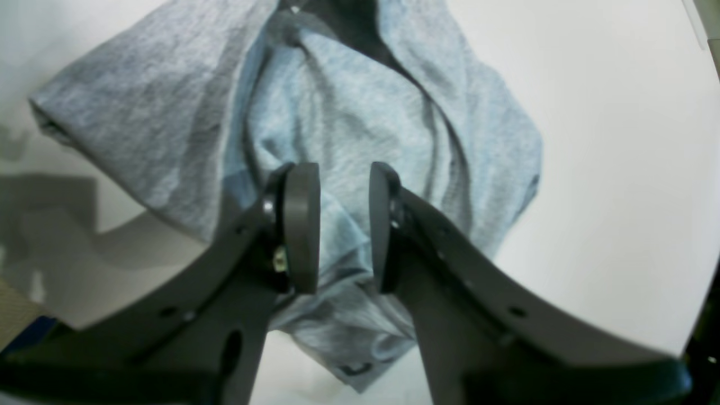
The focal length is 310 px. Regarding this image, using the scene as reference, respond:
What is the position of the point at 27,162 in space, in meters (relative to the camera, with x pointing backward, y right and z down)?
(-0.130, -0.142, -0.017)

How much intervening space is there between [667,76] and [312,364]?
0.38 metres

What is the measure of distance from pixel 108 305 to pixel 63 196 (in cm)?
5.6

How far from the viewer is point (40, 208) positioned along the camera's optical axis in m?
0.13

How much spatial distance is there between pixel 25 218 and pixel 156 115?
0.08 meters

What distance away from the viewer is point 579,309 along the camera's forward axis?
293 millimetres

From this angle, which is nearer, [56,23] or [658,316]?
[56,23]

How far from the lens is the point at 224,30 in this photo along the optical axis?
0.14 m

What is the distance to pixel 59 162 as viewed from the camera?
134mm

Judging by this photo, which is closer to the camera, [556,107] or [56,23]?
[56,23]

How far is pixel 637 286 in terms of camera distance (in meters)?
0.33

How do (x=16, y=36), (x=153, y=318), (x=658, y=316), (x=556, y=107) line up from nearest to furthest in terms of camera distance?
(x=153, y=318) < (x=16, y=36) < (x=556, y=107) < (x=658, y=316)

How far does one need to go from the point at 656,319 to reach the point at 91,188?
0.54m

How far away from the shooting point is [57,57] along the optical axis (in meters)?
0.13

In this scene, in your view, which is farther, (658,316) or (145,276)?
(658,316)

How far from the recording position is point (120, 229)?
0.480ft

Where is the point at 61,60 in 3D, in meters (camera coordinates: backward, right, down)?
(-0.127, -0.126, -0.060)

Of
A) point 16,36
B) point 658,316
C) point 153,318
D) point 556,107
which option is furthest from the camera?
point 658,316

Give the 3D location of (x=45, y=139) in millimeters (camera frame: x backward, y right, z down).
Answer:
(-131, -136, -27)

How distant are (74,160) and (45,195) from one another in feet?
0.06

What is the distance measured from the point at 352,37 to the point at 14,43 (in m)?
0.14

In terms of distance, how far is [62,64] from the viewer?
5.03 inches

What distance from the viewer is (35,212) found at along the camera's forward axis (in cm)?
13.3
